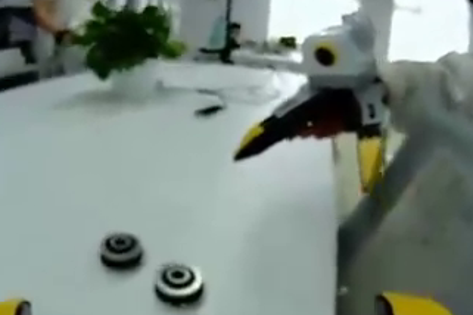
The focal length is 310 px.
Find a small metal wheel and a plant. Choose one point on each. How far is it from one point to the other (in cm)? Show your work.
Small metal wheel: at (179, 287), depth: about 24.9 cm
Plant: at (123, 39), depth: about 84.4 cm
Difference across the image: about 49.7 cm
Depth difference = 84.4 - 24.9 = 59.5 cm
Total distance = sqrt(difference across the image^2 + depth difference^2) = sqrt(49.7^2 + 59.5^2) = 77.5 cm
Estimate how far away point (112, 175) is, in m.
0.466
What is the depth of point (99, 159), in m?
0.516
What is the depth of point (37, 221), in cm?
33.9
